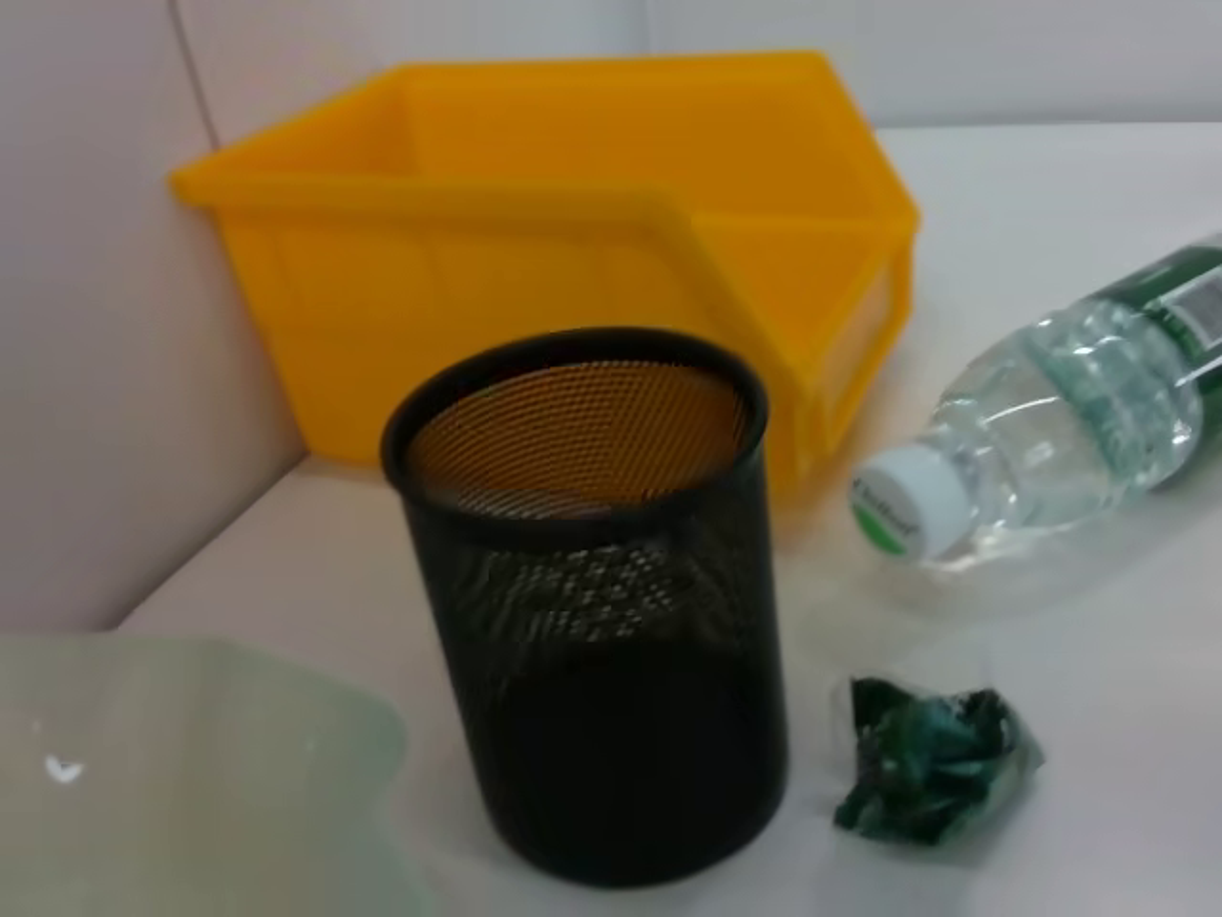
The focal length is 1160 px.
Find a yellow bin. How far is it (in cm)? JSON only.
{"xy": [443, 214], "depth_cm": 35.1}
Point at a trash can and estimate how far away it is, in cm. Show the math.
Location: (575, 472)
Edges: (546, 337), (705, 866)
Size in pixels = sqrt((705 - 546)^2 + (866 - 337)^2) = 552 px
Physical size ≈ 12.8 cm
Distance from the camera = focal length * physical size / size in pixels = 1160 * 12.8 / 552 = 26.9 cm
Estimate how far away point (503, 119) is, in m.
0.47
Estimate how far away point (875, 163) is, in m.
0.42
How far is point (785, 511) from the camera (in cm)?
38.5
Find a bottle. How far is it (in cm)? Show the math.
Location: (1093, 405)
Edges: (1017, 333), (1105, 509)
Size in pixels = sqrt((1105 - 1017)^2 + (509 - 333)^2) = 197 px
Physical size ≈ 5.7 cm
Distance from the camera = focal length * physical size / size in pixels = 1160 * 5.7 / 197 = 33.6 cm
